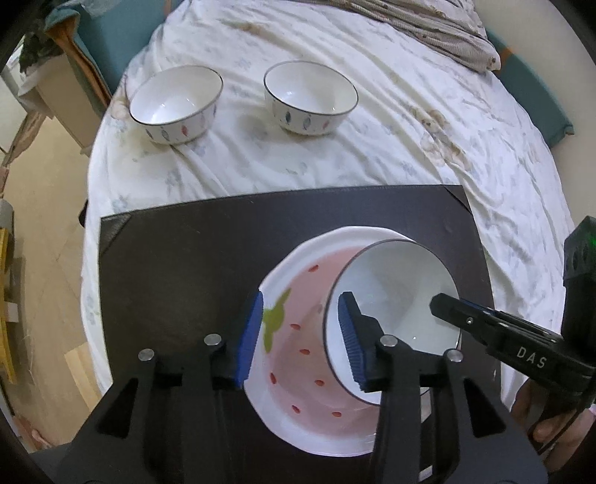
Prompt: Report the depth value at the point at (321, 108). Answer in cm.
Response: Around 27.1 centimetres.

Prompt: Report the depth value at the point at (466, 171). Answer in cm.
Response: Around 28.6 centimetres.

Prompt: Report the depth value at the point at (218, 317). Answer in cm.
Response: Around 18.3 centimetres.

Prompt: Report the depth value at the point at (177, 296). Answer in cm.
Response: Around 18.1 centimetres.

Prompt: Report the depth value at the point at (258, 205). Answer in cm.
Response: Around 21.9 centimetres.

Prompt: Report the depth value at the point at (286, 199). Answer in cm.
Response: Around 22.6 centimetres.

